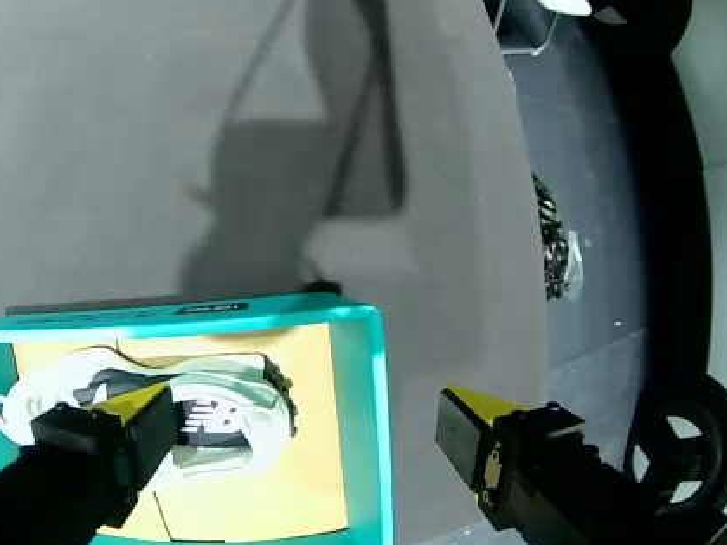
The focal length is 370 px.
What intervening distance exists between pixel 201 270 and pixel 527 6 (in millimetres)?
2126

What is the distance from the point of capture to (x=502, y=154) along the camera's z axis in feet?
1.38

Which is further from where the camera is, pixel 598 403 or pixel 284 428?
pixel 598 403

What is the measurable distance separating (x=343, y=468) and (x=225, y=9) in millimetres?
530

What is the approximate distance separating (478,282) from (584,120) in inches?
66.12

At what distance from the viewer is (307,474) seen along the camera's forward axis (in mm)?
345

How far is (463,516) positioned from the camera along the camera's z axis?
0.41 metres

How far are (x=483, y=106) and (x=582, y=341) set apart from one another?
1.48 meters

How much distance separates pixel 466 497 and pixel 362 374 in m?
0.31

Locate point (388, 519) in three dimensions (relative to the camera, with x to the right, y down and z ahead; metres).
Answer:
(0.024, 0.186, 0.230)

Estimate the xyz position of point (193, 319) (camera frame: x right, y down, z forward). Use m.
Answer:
(-0.104, 0.030, 0.207)

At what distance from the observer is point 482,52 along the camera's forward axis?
1.372ft

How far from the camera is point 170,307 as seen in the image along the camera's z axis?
0.978 feet

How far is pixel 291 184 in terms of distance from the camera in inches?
13.67

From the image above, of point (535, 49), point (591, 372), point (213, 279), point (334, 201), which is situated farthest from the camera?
point (591, 372)

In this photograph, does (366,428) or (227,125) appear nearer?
(366,428)

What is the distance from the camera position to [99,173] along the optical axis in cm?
29.0

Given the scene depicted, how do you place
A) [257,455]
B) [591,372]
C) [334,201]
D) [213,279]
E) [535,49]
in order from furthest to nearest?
[591,372] > [535,49] > [334,201] > [213,279] > [257,455]

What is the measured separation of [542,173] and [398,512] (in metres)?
1.42

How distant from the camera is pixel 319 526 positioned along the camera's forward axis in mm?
347

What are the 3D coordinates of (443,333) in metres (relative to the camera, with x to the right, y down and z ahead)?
(0.089, 0.066, 0.394)

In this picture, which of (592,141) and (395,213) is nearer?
(395,213)

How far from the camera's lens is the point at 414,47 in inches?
15.29
